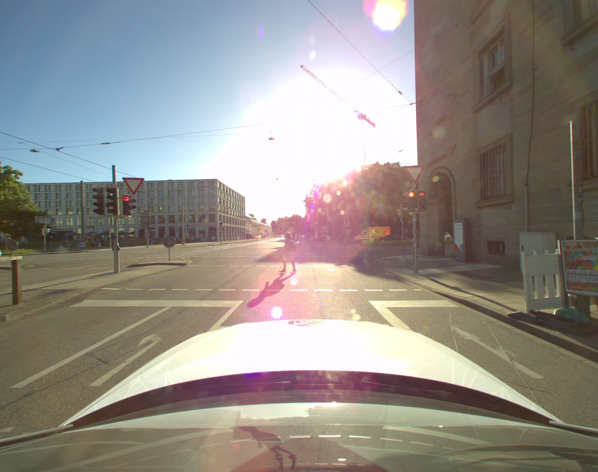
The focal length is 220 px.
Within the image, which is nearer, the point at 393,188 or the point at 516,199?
the point at 516,199

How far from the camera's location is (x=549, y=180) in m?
6.80

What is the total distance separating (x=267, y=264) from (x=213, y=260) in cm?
466

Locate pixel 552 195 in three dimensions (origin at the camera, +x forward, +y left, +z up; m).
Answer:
(6.72, -7.49, 1.17)

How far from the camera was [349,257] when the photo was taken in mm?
15492

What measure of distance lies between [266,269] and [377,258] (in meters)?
7.55

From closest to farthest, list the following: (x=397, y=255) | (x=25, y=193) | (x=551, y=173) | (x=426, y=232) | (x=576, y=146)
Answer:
(x=576, y=146), (x=551, y=173), (x=426, y=232), (x=397, y=255), (x=25, y=193)

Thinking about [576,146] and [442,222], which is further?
[442,222]

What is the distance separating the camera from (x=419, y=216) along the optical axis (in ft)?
47.5

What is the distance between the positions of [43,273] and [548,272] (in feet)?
57.0

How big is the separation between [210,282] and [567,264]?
8566mm

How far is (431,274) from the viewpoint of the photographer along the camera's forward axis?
814 centimetres

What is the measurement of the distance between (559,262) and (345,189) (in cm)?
4146

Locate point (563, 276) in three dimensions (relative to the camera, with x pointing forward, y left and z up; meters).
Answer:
(3.78, -4.40, -0.70)

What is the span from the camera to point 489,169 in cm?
930

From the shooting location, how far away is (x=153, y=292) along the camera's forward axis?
623cm

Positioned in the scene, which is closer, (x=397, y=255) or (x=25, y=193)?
(x=397, y=255)

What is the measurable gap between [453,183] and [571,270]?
28.1ft

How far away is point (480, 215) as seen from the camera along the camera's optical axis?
9.49m

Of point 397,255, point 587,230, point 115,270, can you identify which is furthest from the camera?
point 397,255

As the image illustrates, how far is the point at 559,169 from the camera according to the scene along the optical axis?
651 cm

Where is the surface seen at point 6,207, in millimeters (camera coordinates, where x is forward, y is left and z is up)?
(35567, 47151, 4204)

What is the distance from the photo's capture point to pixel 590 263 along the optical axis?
3537 millimetres
